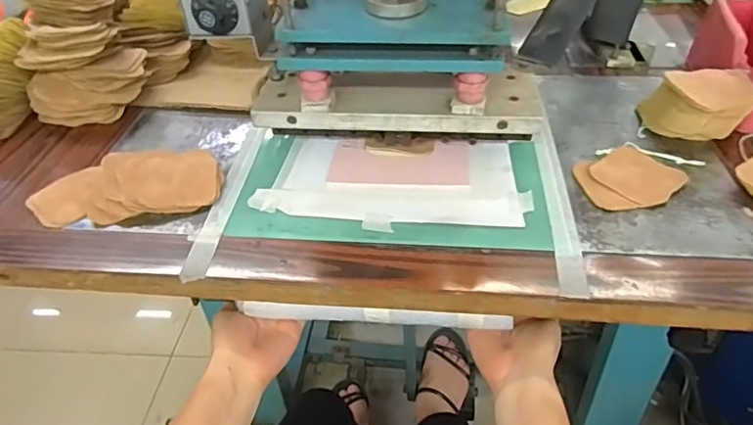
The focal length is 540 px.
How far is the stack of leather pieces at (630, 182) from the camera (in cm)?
57.3
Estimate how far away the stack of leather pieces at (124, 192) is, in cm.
58.6
